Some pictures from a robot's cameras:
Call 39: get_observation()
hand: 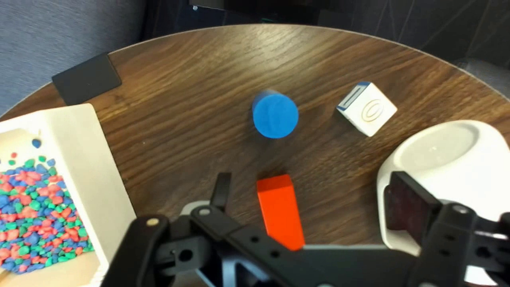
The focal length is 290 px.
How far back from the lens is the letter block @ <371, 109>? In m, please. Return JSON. {"answer_m": 0.224}
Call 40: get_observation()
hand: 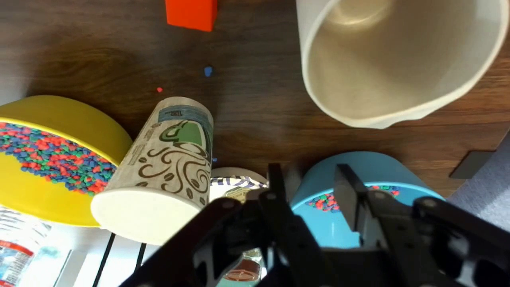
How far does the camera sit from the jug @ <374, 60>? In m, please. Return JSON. {"answer_m": 0.179}
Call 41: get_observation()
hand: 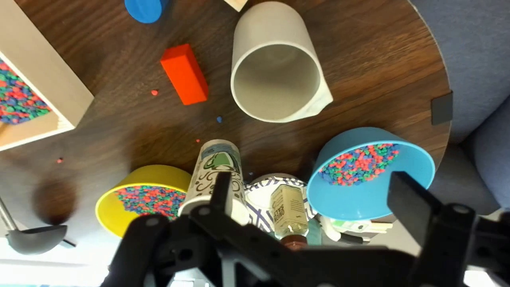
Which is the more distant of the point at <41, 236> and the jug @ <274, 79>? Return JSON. {"answer": "point at <41, 236>"}
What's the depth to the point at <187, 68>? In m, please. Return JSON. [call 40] {"answer_m": 0.253}
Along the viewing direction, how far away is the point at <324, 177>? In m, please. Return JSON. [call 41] {"answer_m": 0.451}
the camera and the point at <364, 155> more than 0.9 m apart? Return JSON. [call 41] {"answer": false}
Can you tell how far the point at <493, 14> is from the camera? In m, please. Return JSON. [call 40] {"answer_m": 0.112}
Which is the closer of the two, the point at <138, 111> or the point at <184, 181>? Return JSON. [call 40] {"answer": "point at <184, 181>"}
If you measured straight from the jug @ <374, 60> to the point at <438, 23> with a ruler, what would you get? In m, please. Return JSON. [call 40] {"answer_m": 0.037}
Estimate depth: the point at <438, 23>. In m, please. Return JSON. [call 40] {"answer_m": 0.152}
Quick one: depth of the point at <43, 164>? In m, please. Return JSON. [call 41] {"answer_m": 0.460}
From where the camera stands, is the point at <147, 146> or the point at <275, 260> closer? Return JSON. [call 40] {"answer": "point at <275, 260>"}
